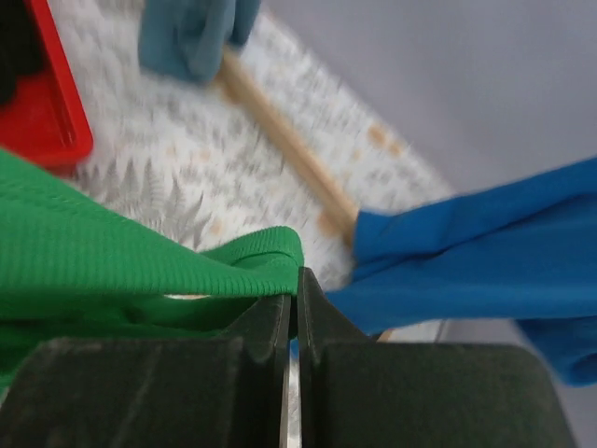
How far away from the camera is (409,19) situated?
521 mm

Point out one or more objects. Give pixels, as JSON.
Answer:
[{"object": "strap", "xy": [252, 252]}]

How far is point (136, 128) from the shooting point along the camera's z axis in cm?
44.3

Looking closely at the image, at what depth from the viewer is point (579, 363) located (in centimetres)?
27.2

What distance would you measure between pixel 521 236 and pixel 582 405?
0.647ft

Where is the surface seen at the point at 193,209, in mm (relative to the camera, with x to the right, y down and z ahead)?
(-129, -23, 449)

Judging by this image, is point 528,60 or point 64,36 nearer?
point 64,36

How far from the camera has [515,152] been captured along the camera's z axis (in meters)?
0.59

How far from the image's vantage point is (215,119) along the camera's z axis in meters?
0.50

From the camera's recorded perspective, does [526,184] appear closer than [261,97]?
Yes

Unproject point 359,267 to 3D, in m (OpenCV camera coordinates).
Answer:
(0.083, 0.054, 0.502)

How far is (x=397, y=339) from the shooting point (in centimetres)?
53.8

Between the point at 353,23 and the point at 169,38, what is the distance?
27.6cm

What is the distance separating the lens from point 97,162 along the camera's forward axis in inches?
16.17

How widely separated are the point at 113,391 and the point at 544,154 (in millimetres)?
688

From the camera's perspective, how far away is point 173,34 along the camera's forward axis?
473 mm

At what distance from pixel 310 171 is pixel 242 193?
98 mm

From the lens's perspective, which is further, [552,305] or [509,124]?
[509,124]
